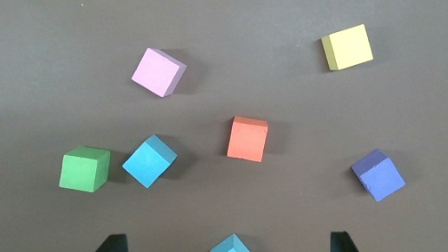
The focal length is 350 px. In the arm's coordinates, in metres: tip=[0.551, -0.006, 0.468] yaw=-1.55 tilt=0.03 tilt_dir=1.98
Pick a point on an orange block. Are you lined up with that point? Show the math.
Orange block: at (249, 132)
Spot straight below the gripper: (251, 111)
Error right in the image ≈ -0.003 m
Error up in the image ≈ -0.027 m
Image right, in the arm's axes = (cos(yaw), sin(yaw)) = (cos(-1.55), sin(-1.55)) = (0.021, -1.000)
Image up, in the arm's axes = (-sin(yaw), cos(yaw)) = (1.000, 0.021)
Move = error right * image right + error up * image up = -0.003 * (0.021, -1.000) + (-0.027) * (1.000, 0.021) = (-0.027, 0.002) m
New position = tip + move = (0.551, -0.006) + (-0.027, 0.002) = (0.524, -0.004) m
Distance to move = sqrt((-0.027)^2 + 0.002^2) = 0.027 m
Lined up (within 0.02 m)? 0.027 >= 0.02, so no
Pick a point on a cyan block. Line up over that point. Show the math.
Cyan block: at (153, 158)
Spot straight below the gripper: (251, 111)
Error right in the image ≈ -0.166 m
Error up in the image ≈ -0.072 m
Image right, in the arm's axes = (cos(yaw), sin(yaw)) = (cos(-1.55), sin(-1.55)) = (0.021, -1.000)
Image up, in the arm's axes = (-sin(yaw), cos(yaw)) = (1.000, 0.021)
Move = error right * image right + error up * image up = -0.166 * (0.021, -1.000) + (-0.072) * (1.000, 0.021) = (-0.075, 0.164) m
New position = tip + move = (0.551, -0.006) + (-0.075, 0.164) = (0.476, 0.158) m
Distance to move = sqrt((-0.075)^2 + 0.164^2) = 0.180 m
Lined up before moving (within 0.02 m)? 0.180 >= 0.02, so no
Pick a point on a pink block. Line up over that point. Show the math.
Pink block: at (158, 72)
Spot straight below the gripper: (251, 111)
Error right in the image ≈ -0.150 m
Error up in the image ≈ 0.073 m
Image right, in the arm's axes = (cos(yaw), sin(yaw)) = (cos(-1.55), sin(-1.55)) = (0.021, -1.000)
Image up, in the arm's axes = (-sin(yaw), cos(yaw)) = (1.000, 0.021)
Move = error right * image right + error up * image up = -0.150 * (0.021, -1.000) + 0.073 * (1.000, 0.021) = (0.070, 0.152) m
New position = tip + move = (0.551, -0.006) + (0.070, 0.152) = (0.621, 0.146) m
Distance to move = sqrt(0.070^2 + 0.152^2) = 0.167 m
Lined up before moving (within 0.02 m)? 0.167 >= 0.02, so no
